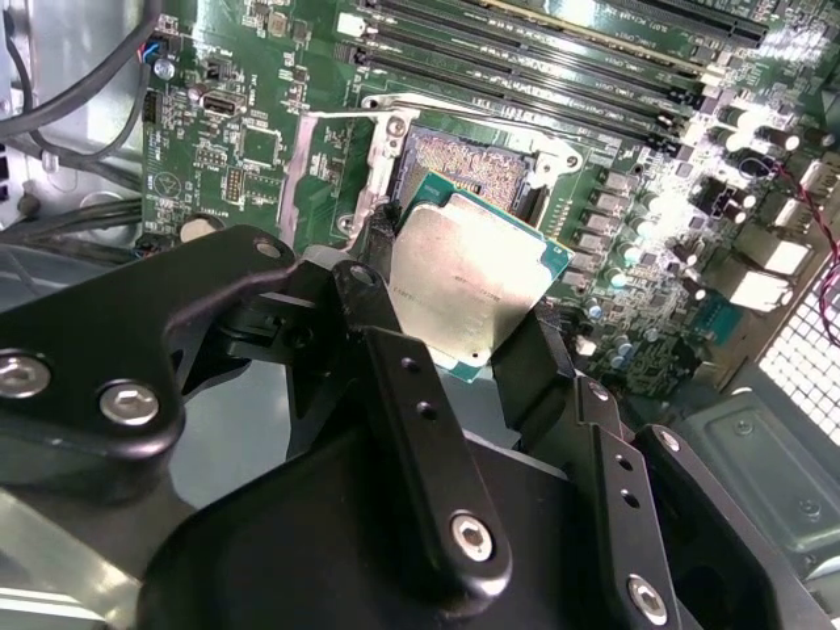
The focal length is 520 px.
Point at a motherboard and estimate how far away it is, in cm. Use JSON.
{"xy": [625, 125], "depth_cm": 23.0}
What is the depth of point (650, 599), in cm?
6.8
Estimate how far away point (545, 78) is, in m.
0.22
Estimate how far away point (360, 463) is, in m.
0.08
